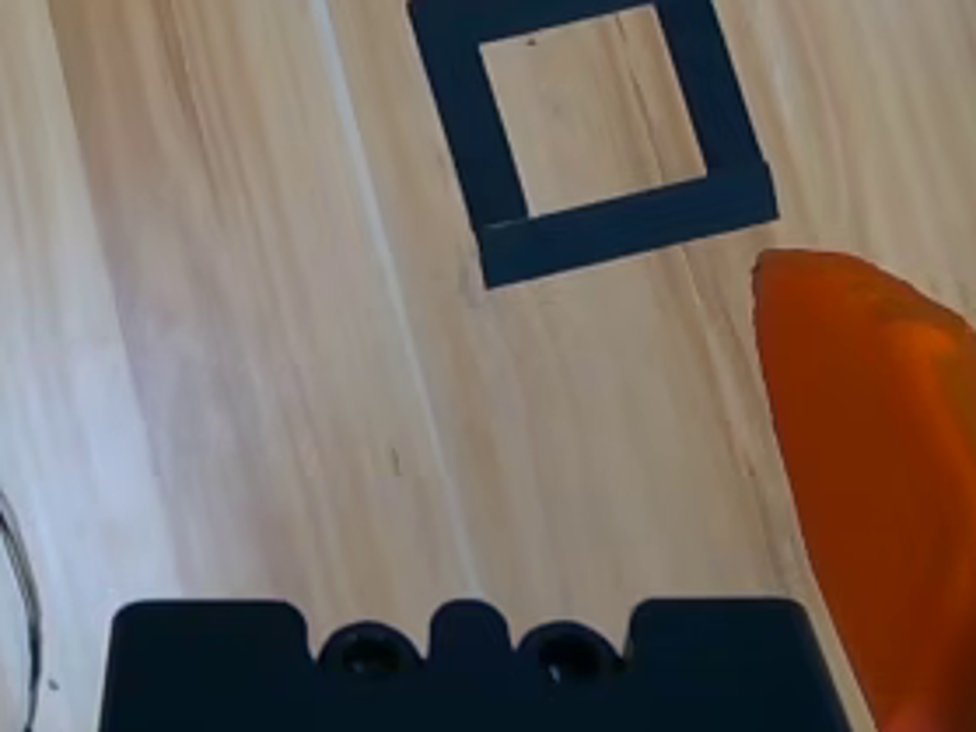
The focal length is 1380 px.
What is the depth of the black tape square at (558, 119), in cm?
47.4
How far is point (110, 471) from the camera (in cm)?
44.0
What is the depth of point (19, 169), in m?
0.46
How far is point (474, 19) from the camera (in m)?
0.47
